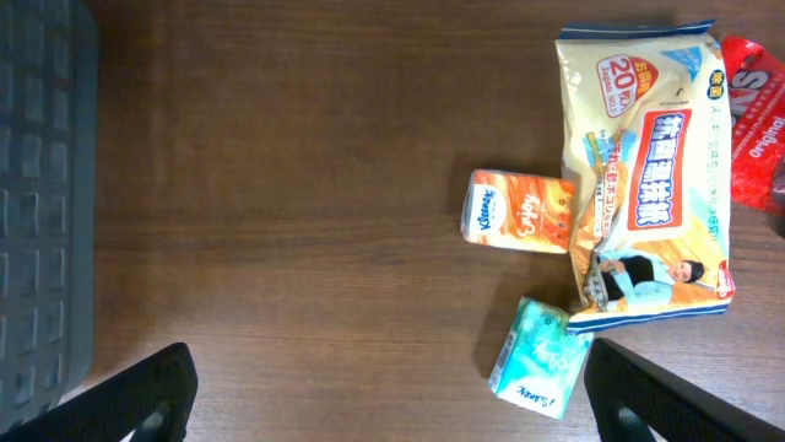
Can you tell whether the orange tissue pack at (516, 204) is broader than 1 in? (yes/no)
yes

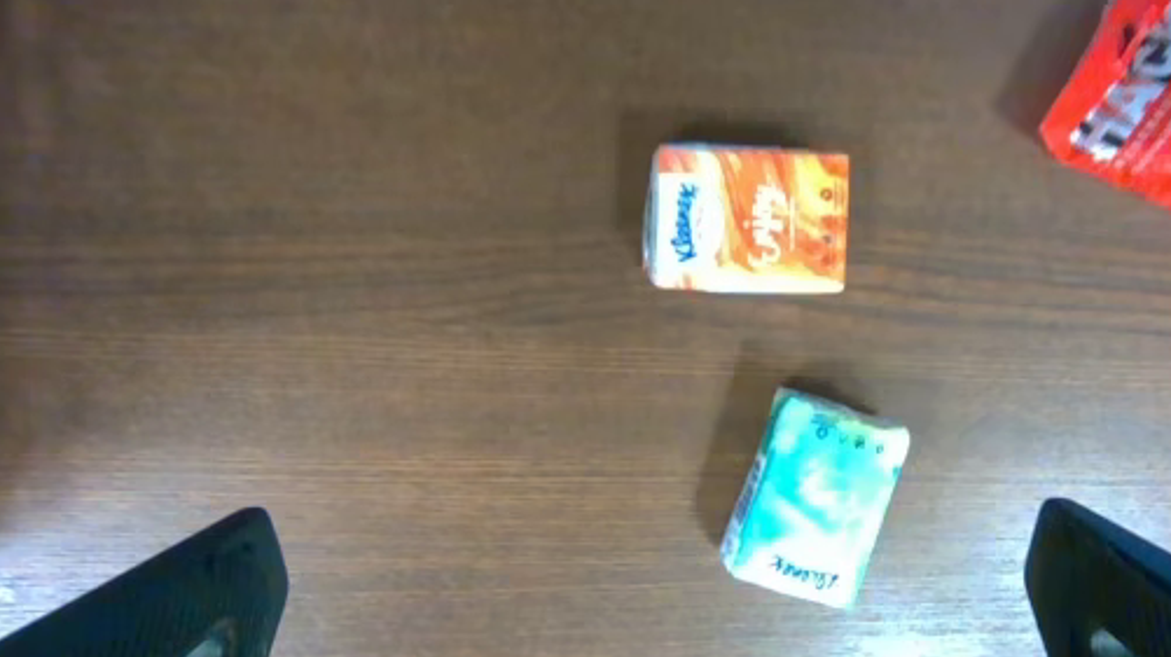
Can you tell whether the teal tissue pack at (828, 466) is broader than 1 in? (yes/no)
yes

